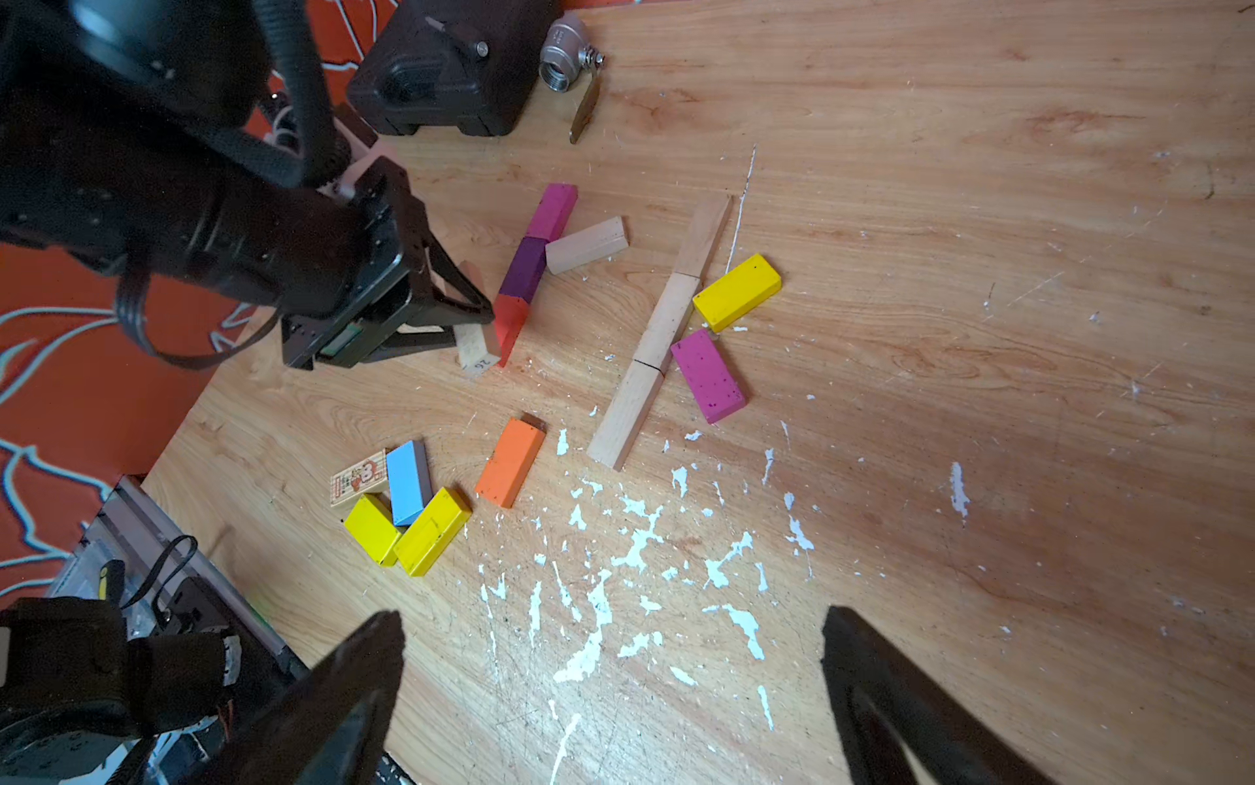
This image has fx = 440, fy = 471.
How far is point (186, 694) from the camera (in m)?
0.33
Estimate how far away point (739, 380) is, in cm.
31.7
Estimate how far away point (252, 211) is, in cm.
19.1
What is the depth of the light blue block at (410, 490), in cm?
35.5
